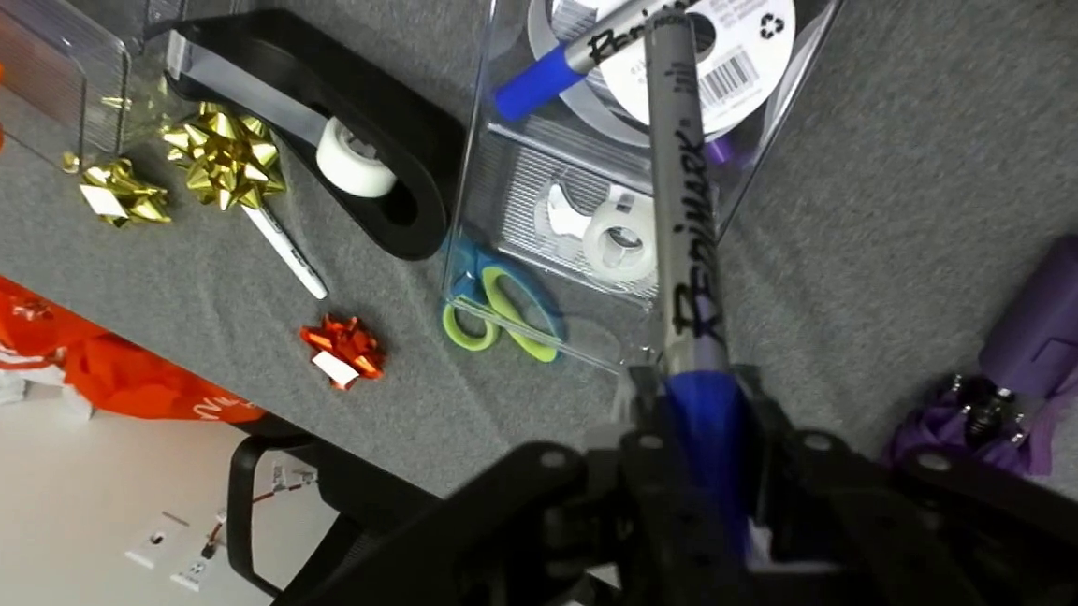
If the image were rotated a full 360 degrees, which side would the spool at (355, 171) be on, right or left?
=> left
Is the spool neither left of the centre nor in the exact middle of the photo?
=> no
